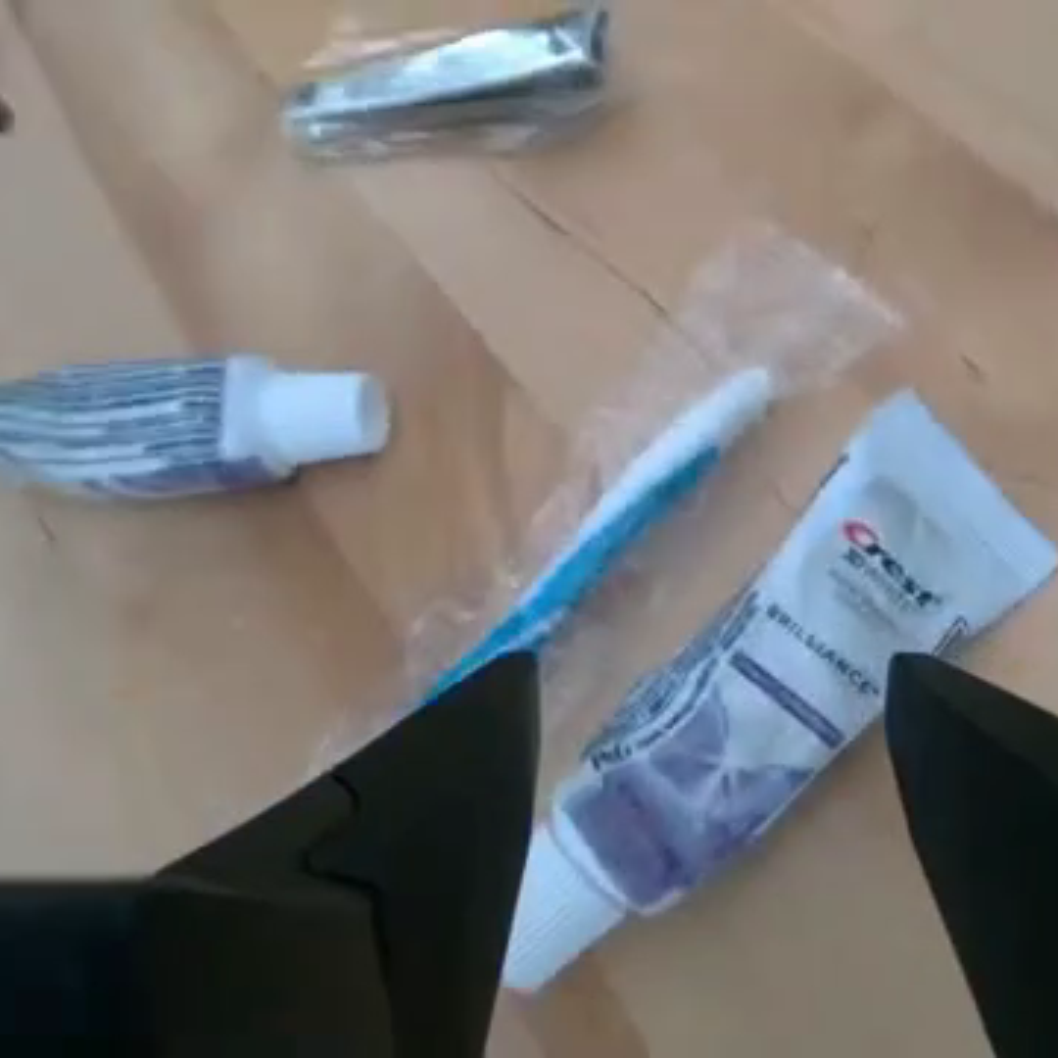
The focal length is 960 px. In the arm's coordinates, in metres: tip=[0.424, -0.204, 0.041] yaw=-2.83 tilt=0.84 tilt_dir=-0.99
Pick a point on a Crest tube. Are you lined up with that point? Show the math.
Crest tube: pixel (789, 677)
Spot straight below the gripper: (754, 745)
Gap right in the image ≈ 0.005 m
Gap up in the image ≈ 0.009 m
Image right, in the arm's axes = (cos(yaw), sin(yaw)) = (cos(-2.83), sin(-2.83)) = (-0.952, -0.307)
Image up, in the arm's axes = (-sin(yaw), cos(yaw)) = (0.307, -0.952)
Move = gap right * image right + gap up * image up = 0.005 * (-0.952, -0.307) + 0.009 * (0.307, -0.952) = (-0.002, -0.010) m
Goal = tip + move = (0.424, -0.204) + (-0.002, -0.010) = (0.422, -0.214) m
Distance to move = sqrt((-0.002)^2 + (-0.010)^2) = 0.010 m
Lined up (within 0.02 m)? 0.010 < 0.02, so yes
